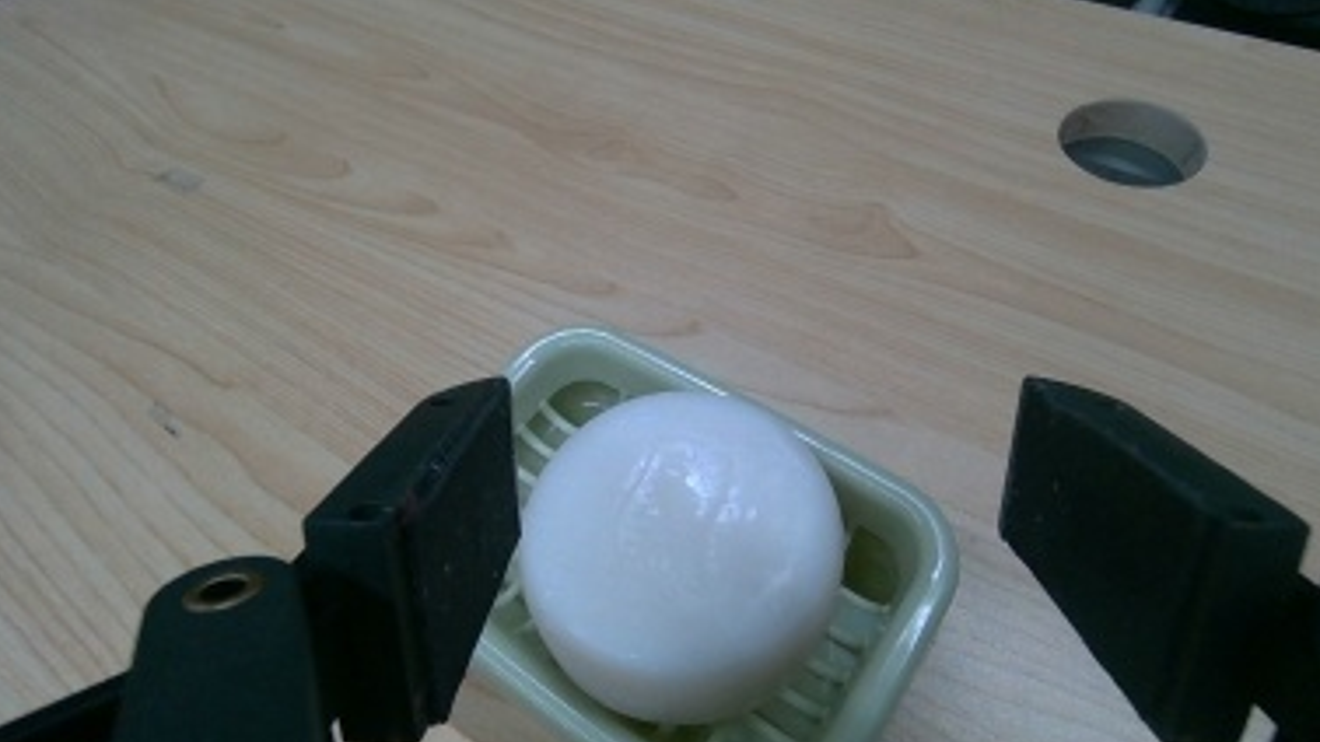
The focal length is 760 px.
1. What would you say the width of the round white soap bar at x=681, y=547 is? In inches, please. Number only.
2.5
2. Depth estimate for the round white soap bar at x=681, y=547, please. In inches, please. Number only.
5.7
